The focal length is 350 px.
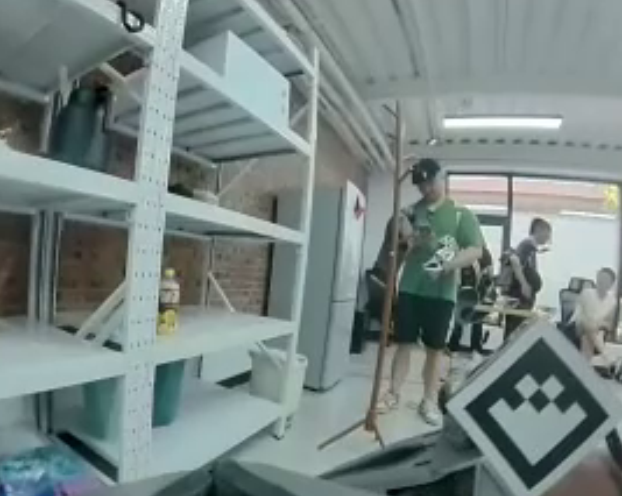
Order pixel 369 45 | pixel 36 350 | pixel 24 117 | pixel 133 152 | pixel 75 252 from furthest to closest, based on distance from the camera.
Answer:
pixel 369 45 → pixel 133 152 → pixel 75 252 → pixel 24 117 → pixel 36 350

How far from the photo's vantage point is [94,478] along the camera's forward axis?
706mm

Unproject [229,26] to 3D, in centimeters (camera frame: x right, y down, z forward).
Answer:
(-29.3, -94.0, 136.3)

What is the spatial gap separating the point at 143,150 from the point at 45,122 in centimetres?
62.5

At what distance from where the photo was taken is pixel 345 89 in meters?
3.070

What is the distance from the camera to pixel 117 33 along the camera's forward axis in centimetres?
74.3

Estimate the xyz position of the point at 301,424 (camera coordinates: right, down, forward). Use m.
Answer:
(-0.017, 0.976, 1.822)

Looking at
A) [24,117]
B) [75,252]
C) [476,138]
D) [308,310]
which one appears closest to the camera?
[24,117]

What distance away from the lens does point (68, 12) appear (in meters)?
0.628

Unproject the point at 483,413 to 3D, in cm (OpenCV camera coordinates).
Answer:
(8.4, 7.3, 15.4)

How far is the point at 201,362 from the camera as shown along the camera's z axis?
1873mm

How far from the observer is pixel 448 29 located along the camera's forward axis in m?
2.752

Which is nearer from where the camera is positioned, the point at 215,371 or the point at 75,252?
the point at 75,252

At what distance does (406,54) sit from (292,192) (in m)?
1.766

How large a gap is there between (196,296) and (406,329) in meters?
1.333

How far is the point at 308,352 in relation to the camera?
2440mm

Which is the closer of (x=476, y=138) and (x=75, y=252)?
(x=75, y=252)

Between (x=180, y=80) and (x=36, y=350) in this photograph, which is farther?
(x=180, y=80)

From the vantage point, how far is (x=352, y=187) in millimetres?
2639

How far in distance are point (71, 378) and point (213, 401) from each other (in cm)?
106.8

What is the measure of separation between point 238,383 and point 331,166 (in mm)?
2665

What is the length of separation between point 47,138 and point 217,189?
1033 mm

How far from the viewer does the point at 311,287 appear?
248.3 centimetres
